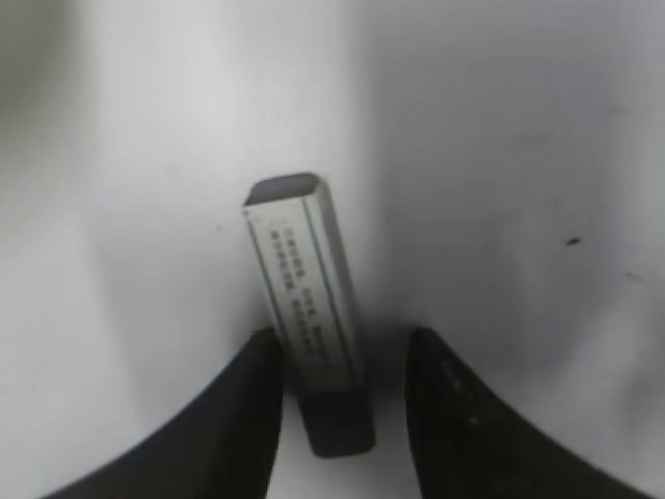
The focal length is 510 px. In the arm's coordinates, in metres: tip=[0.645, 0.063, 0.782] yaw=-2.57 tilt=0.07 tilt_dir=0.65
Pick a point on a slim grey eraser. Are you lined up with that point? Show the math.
Slim grey eraser: at (309, 303)
Spot straight below the gripper: (342, 364)
Offset right in the image ≈ -0.007 m
Offset up in the image ≈ 0.021 m
Image right, in the arm's axes = (cos(yaw), sin(yaw)) = (cos(-2.57), sin(-2.57)) = (-0.841, -0.541)
Image up, in the arm's axes = (-sin(yaw), cos(yaw)) = (0.541, -0.841)
Move = offset right × image right + offset up × image up = -0.007 × (-0.841, -0.541) + 0.021 × (0.541, -0.841) = (0.017, -0.014) m
Goal = tip + move = (0.645, 0.063) + (0.017, -0.014) = (0.662, 0.049) m
Distance to move = √(0.017² + (-0.014)²) = 0.022 m
Lined up (within 0.02 m)? 0.022 ≥ 0.02, so no
